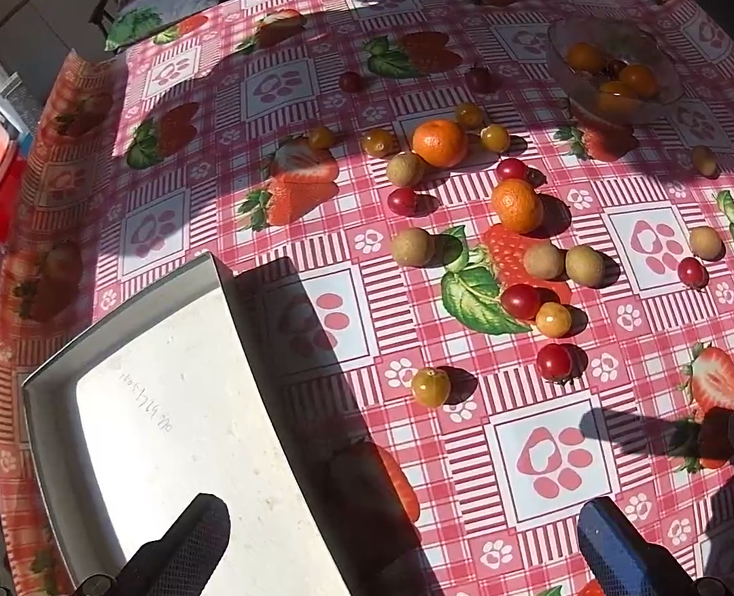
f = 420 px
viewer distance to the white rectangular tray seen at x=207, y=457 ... 25.1 centimeters.
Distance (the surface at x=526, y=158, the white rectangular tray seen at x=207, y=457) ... 31.5 centimeters.
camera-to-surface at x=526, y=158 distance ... 29.7 centimeters.
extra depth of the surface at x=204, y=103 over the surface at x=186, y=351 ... 10.1 centimeters.
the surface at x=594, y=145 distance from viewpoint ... 29.4 centimeters.
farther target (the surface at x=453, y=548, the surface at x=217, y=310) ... The surface at x=217, y=310.
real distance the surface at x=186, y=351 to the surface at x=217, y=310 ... 3.7 centimeters.
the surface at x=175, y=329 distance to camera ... 28.6 centimeters.
